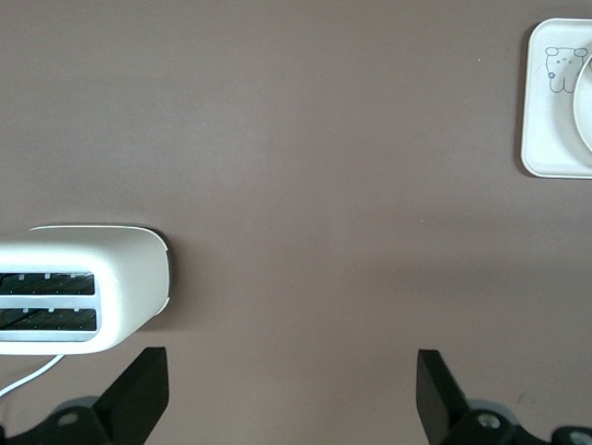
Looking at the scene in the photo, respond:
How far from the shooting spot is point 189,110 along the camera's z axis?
2.010 ft

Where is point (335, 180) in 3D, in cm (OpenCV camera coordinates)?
(5.8, -6.1, 61.4)

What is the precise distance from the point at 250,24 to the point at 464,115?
33.2 cm

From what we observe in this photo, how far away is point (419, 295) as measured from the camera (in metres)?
0.63

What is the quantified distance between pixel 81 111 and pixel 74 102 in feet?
0.05

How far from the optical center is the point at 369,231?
61.9 centimetres

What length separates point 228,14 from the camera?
59.5 cm

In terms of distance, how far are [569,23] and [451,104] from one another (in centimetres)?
19.8

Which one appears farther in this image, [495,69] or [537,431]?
[537,431]

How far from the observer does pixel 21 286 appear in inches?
20.50

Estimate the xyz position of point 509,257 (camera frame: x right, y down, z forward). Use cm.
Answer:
(31.7, 5.1, 61.3)

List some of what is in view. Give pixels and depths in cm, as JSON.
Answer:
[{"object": "toaster", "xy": [69, 289], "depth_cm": 51.9}]

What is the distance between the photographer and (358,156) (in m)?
0.61

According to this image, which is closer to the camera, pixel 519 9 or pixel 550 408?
pixel 519 9

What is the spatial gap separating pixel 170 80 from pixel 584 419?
80.6 centimetres

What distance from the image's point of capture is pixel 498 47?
0.58 m

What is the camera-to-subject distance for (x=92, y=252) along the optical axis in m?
0.49

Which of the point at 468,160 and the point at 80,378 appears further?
the point at 80,378
